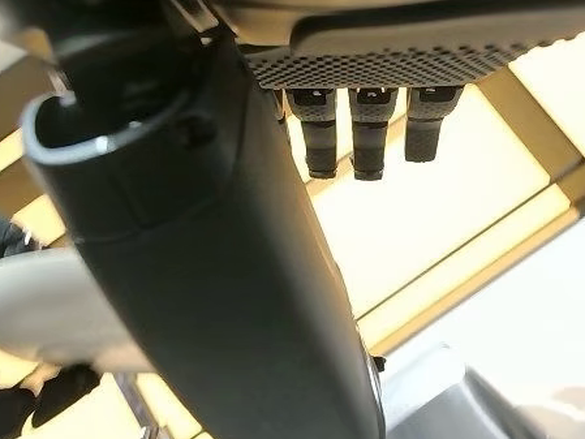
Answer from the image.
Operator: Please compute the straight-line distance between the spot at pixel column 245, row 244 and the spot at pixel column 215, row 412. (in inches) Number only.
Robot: 1.4
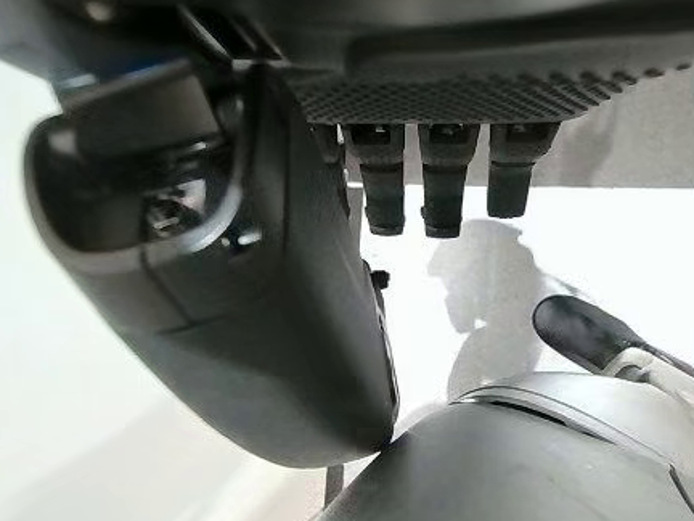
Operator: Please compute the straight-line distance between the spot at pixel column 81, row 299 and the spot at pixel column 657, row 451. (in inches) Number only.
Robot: 12.9
